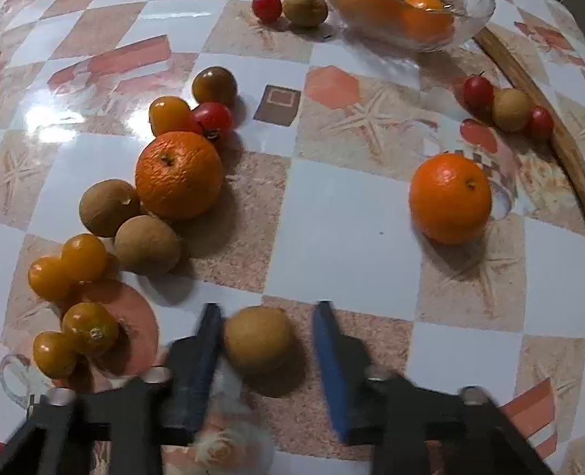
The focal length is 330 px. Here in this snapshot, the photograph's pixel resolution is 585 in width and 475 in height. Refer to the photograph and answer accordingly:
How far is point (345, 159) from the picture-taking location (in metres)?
0.150

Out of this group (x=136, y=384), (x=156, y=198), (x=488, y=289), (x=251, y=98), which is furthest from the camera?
(x=251, y=98)

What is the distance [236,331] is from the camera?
0.109 meters

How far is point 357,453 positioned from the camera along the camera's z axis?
0.113 metres

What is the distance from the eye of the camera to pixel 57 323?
0.396ft

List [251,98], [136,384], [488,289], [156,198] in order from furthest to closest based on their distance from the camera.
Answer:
[251,98] → [488,289] → [156,198] → [136,384]

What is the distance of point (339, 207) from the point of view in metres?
0.143

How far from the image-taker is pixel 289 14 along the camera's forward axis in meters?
0.164

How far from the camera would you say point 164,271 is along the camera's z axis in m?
0.122

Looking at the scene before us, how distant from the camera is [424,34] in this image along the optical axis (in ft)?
0.480

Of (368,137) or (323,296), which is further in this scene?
(368,137)

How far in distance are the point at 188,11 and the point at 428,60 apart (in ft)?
0.545

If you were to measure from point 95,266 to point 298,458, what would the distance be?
0.116 meters

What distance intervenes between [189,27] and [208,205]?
0.450 ft

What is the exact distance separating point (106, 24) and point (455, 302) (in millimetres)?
289

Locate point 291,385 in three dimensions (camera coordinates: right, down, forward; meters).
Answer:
(0.000, 0.059, 0.121)

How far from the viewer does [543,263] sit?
0.140 metres

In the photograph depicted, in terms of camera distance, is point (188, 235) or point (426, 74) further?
point (426, 74)

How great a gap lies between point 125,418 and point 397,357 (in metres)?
0.106

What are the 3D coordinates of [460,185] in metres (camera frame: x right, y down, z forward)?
(0.067, -0.020, 0.115)

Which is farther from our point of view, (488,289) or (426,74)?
(426,74)

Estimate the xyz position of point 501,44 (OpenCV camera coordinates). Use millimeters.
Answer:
(162, -143, 176)
